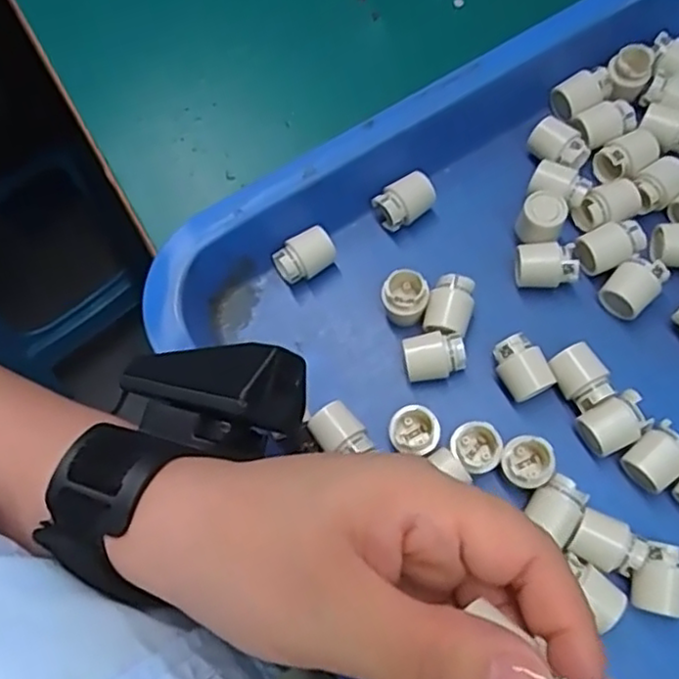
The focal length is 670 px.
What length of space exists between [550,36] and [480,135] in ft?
0.186

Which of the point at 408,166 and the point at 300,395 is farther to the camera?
the point at 408,166

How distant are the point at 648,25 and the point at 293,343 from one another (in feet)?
0.822

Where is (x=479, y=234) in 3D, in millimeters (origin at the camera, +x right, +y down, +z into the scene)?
(72, -54, 345)

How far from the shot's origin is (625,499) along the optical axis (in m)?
0.289

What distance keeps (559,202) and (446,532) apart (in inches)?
7.76

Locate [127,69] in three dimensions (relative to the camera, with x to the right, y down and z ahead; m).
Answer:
(-0.193, -0.246, 0.615)

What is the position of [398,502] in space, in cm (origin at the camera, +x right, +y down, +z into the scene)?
(1.5, 4.2, 17.6)

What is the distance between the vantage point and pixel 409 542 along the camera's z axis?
0.578 ft

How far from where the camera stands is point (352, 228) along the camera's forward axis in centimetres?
34.7

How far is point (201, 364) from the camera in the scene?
244mm

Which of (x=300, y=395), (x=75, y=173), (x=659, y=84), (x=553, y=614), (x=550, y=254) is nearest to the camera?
(x=553, y=614)

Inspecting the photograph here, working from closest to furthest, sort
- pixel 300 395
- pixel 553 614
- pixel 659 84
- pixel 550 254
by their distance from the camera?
pixel 553 614 < pixel 300 395 < pixel 550 254 < pixel 659 84

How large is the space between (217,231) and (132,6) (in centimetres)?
34.9

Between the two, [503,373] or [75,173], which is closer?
[503,373]

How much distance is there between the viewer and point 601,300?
319 mm

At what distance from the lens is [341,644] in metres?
0.163

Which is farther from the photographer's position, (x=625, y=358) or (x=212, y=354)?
(x=625, y=358)

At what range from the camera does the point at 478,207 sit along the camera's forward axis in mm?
350

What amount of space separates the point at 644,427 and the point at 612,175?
12.9cm

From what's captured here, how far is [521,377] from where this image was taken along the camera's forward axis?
0.968 feet

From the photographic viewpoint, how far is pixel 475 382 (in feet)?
1.041

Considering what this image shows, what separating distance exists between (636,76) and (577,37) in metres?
0.037
